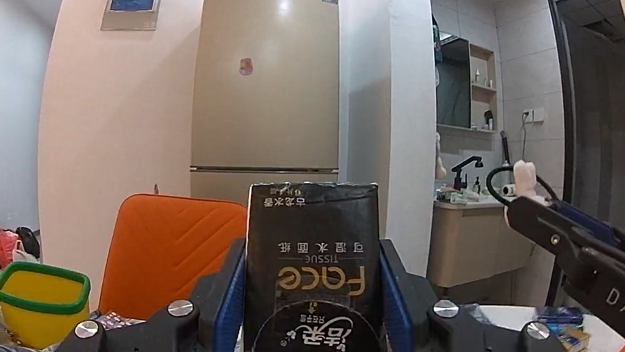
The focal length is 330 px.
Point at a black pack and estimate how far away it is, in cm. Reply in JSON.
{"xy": [314, 305], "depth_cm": 9.6}
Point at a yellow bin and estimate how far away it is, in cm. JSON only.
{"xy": [49, 307], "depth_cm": 26.2}
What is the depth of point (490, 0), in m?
2.051
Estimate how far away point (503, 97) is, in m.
2.049
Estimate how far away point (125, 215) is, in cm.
65.2
